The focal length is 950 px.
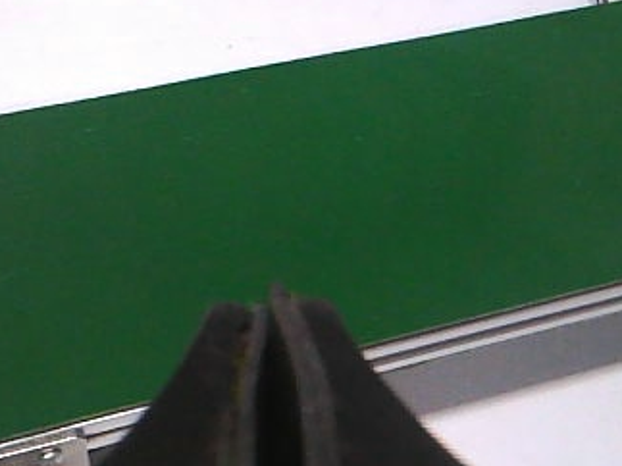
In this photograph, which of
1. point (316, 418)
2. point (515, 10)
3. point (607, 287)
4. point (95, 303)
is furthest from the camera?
point (515, 10)

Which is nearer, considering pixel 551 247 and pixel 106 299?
pixel 106 299

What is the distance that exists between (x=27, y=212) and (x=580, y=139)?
0.241m

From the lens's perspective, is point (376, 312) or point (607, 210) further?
point (607, 210)

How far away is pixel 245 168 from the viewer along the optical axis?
39.9 cm

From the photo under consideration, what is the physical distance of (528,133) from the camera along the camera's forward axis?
1.399 feet

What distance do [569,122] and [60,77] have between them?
27.1cm

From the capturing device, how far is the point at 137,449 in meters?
0.080

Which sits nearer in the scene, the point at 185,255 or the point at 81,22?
the point at 185,255

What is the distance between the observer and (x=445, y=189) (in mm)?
403

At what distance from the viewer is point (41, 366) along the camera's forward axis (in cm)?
33.7

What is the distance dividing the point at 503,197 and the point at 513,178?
0.48 inches

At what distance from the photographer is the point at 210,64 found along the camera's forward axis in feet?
1.755

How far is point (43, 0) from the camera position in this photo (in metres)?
0.553

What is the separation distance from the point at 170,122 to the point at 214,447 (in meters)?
0.340

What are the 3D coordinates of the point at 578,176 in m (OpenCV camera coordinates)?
(0.114, -0.025, 0.414)

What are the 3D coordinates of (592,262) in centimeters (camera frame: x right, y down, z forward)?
(11.2, 1.1, 38.8)

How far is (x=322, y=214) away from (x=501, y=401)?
0.395ft

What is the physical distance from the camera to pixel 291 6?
1.865ft

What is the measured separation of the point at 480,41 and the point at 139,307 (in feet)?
0.708

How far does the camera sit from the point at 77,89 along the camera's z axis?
1.686 ft

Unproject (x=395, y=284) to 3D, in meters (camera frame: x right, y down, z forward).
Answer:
(0.033, 0.019, 0.373)

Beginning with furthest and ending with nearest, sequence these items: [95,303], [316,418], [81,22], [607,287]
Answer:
[81,22]
[607,287]
[95,303]
[316,418]
